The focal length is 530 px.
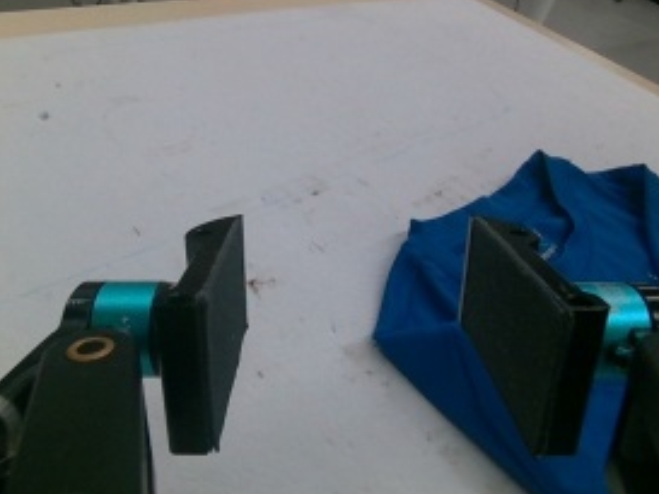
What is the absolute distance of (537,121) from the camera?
0.416 metres

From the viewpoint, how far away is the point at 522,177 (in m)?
0.328

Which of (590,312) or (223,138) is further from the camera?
(223,138)

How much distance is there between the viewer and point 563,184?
1.070 feet

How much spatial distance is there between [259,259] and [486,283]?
0.146 m

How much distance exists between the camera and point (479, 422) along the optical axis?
0.639 feet

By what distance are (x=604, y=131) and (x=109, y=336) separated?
45.2cm

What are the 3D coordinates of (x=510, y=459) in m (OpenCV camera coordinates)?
(0.064, 0.076, 0.187)

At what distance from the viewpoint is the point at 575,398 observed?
7.9cm

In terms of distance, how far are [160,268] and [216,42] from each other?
0.232 m

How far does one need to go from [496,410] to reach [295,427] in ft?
0.247

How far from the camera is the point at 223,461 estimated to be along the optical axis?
16.7 cm

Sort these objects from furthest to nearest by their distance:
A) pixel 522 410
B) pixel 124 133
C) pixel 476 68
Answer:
pixel 476 68, pixel 124 133, pixel 522 410

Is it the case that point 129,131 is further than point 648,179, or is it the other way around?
point 648,179

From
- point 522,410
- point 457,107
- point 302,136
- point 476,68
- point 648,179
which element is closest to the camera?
point 522,410

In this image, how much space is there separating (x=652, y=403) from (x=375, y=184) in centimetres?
23.9

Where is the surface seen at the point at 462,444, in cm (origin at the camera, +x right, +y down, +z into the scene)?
(4.9, 7.3, 19.3)

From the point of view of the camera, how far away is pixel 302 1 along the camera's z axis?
0.488m

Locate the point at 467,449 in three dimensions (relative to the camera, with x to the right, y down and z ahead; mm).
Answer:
(50, 74, 192)

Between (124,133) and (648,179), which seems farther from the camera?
(648,179)

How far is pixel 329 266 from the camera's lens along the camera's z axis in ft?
0.797

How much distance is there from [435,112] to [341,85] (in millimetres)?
71

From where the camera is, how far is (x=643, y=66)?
2.687 m
